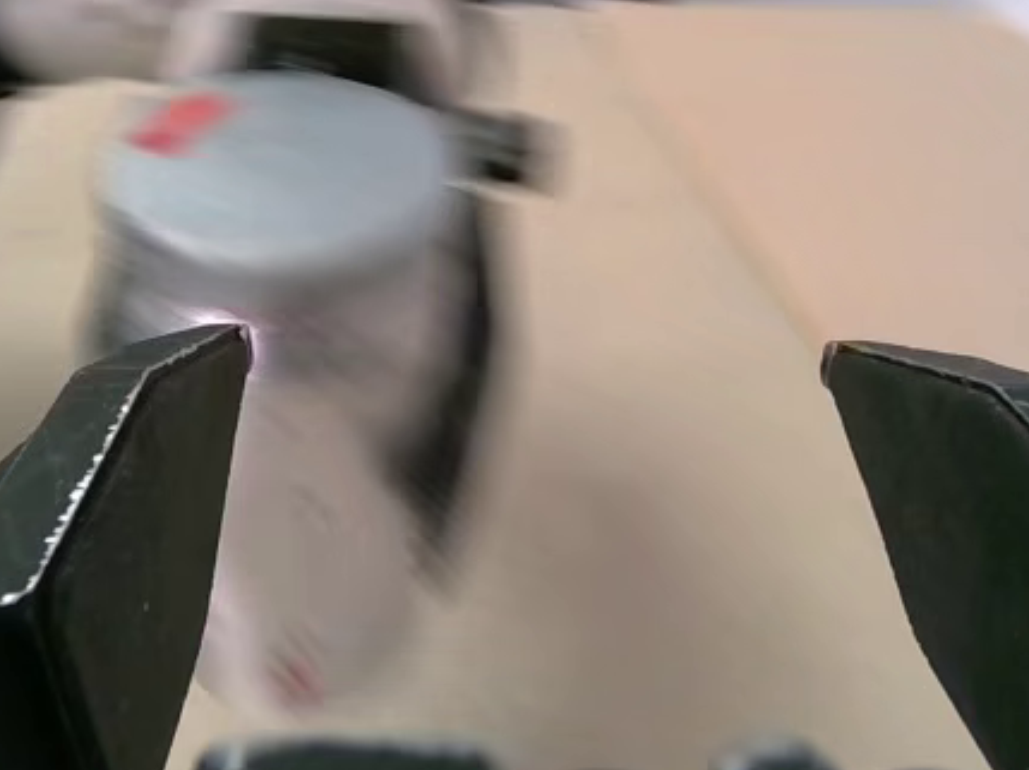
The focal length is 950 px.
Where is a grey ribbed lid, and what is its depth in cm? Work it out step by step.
Pixel: (310, 185)
Endpoints: (116, 225), (448, 138)
Size in the image = sqrt((448 - 116)^2 + (225 - 138)^2) = 343 px
True size: about 4.7 cm
Distance = focal length * true size / size in the image = 950 * 4.7 / 343 = 13.0 cm
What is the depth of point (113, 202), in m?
0.125
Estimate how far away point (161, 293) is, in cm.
12.0
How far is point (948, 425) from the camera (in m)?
0.081
